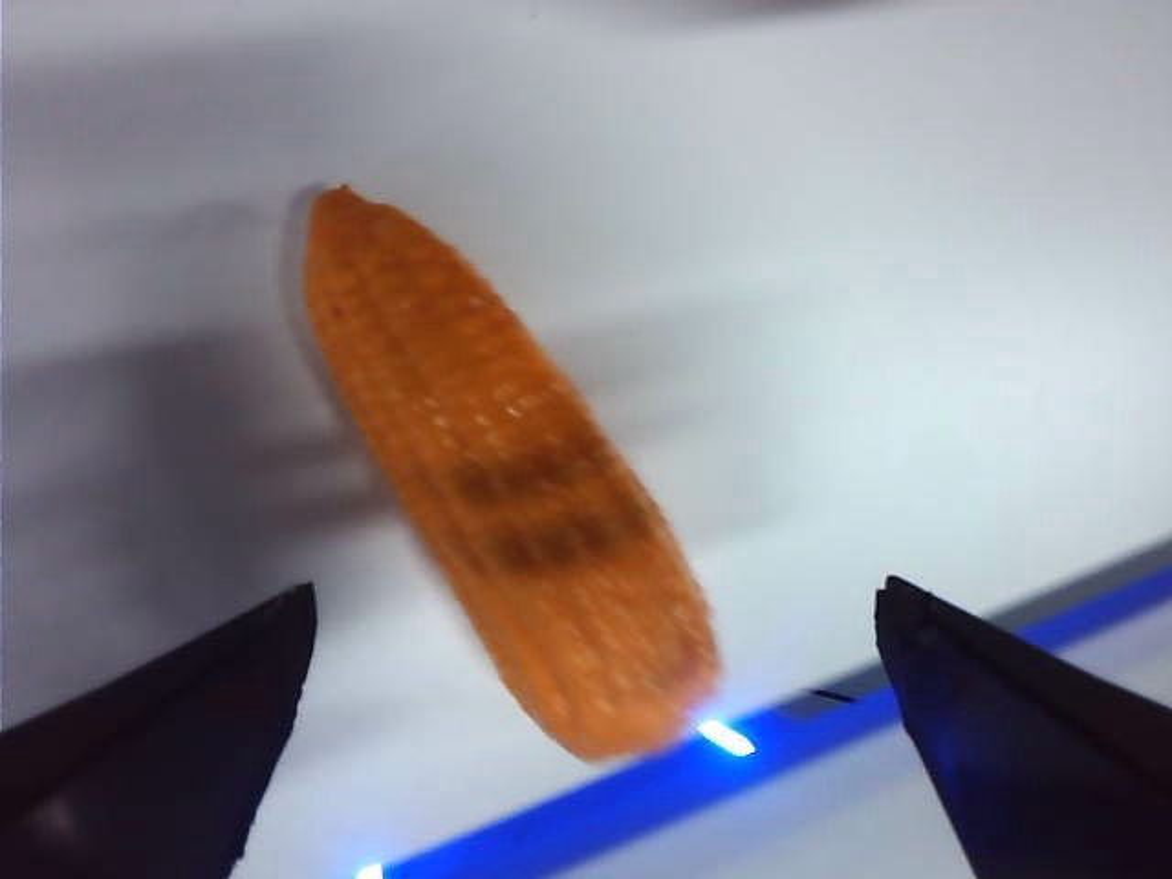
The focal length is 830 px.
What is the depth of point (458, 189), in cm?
19.7
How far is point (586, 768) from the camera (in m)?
0.223
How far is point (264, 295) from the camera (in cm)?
18.7
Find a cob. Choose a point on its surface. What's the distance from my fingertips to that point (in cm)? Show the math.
Where the fingertips would meet: at (599, 608), depth ≈ 13.3 cm
Cob: at (504, 522), depth ≈ 15.8 cm
Forward = object depth - fingertip depth = 15.8 - 13.3 = 2.5 cm
Right of the fingertips ≈ -1.8 cm
Down from the fingertips ≈ -1.1 cm
Straight-line distance = √(forward² + right² + down²) = √(2.5² + (-1.8)² + (-1.1)²) = 3.3 cm
